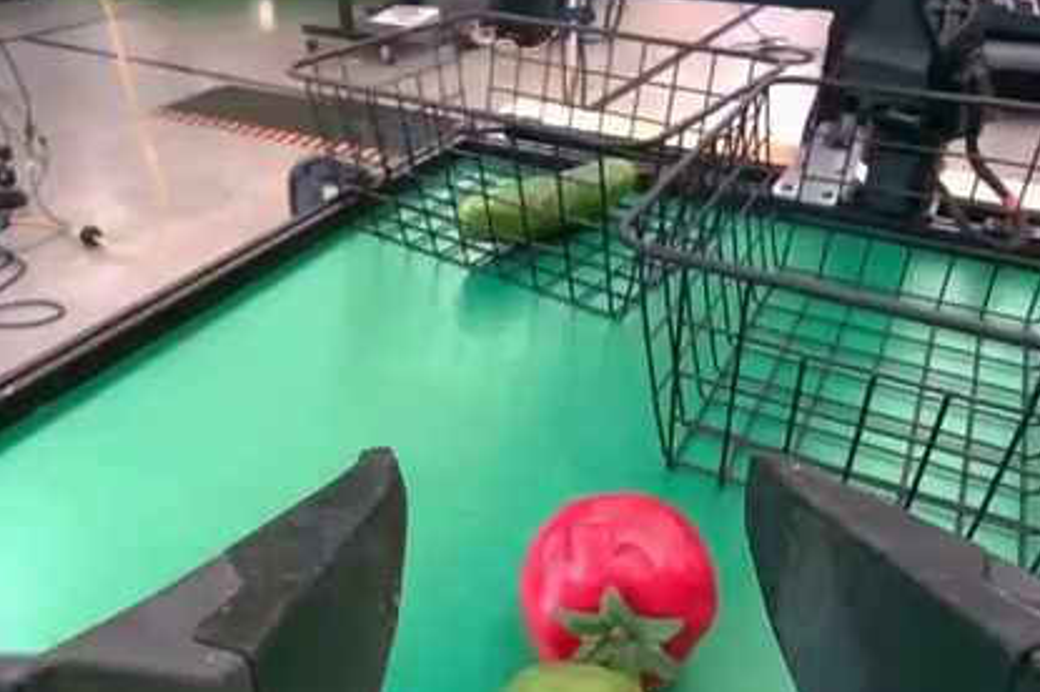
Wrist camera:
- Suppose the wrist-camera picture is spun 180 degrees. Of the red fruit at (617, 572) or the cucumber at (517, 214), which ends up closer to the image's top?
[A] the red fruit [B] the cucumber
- A
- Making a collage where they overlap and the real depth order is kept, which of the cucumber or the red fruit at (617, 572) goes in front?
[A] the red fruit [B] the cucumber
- A
